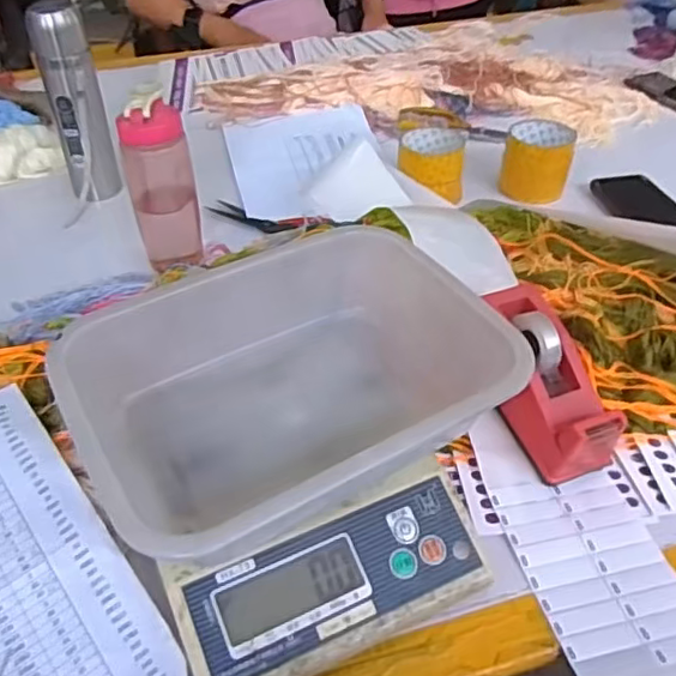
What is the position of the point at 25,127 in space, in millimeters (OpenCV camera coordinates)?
(-422, -284, 924)

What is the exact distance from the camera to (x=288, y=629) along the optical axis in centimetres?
42.9

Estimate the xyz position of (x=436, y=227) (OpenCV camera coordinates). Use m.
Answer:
(0.099, -0.112, 0.699)

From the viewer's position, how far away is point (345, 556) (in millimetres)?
459

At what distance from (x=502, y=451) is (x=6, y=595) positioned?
372 mm

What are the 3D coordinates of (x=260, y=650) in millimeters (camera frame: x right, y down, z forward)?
(-47, 187, 422)

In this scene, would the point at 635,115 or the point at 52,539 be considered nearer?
the point at 52,539

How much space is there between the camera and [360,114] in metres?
1.058

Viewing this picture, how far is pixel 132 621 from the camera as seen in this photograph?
0.458 metres

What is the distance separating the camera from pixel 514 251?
67.4 centimetres

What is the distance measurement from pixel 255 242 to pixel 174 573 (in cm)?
40.5

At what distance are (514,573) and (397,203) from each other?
1.434ft

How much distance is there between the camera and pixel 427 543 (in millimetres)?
468

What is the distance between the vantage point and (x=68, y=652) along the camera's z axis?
0.442 metres

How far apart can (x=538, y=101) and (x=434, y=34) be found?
359mm

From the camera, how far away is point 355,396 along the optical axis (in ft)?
1.711

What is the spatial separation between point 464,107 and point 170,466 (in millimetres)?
832

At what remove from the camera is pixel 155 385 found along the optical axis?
20.00 inches

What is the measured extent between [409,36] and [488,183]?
58.0 cm

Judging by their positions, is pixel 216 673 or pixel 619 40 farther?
pixel 619 40

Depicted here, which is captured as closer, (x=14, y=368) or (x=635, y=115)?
(x=14, y=368)

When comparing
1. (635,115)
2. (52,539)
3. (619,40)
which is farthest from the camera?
(619,40)

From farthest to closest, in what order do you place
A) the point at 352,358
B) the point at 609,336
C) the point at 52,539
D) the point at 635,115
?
the point at 635,115 > the point at 609,336 > the point at 352,358 > the point at 52,539
